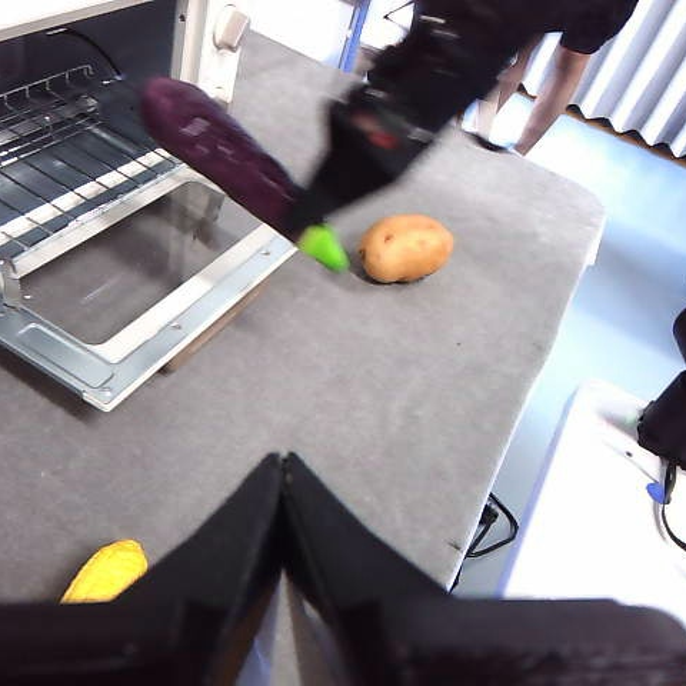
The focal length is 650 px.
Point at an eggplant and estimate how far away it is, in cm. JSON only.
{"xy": [220, 152], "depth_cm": 40.1}
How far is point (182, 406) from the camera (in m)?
0.467
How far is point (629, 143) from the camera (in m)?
3.024
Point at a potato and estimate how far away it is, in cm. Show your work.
Location: (406, 249)
Edges: (357, 251), (453, 244)
Apparent span = sqrt((453 - 357)**2 + (251 - 244)**2) = 96 px
True span ~ 9.0 cm
Distance from the camera = focal length * true span / apparent span = 650 * 9.0 / 96 = 60.9 cm
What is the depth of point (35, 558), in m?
0.371
